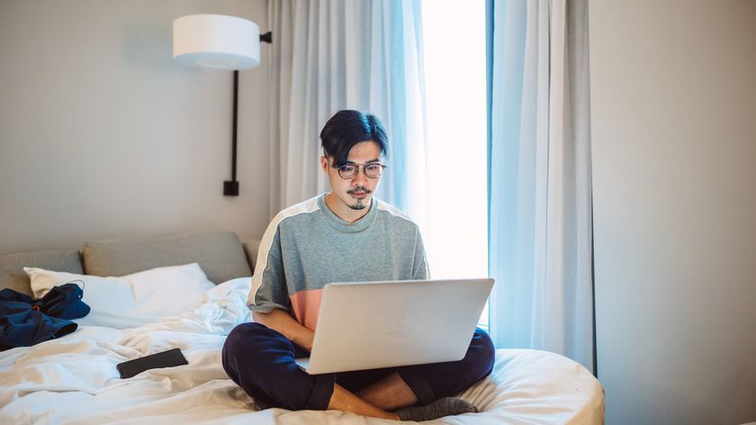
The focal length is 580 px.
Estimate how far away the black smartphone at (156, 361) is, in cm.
157.5
